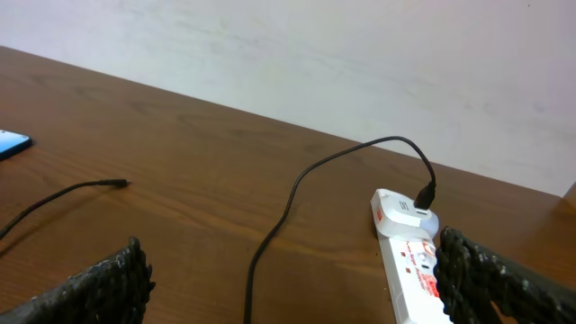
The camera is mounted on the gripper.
How far sideways must you move the gripper to be aligned with the phone located at <14, 142>?
Options: 33.6 cm to the left | 33.6 cm to the right
33.6 cm to the left
how far till the fingertips are even with the phone located at <14, 142>
Options: 52.9 cm | 26.0 cm | 107.4 cm
26.0 cm
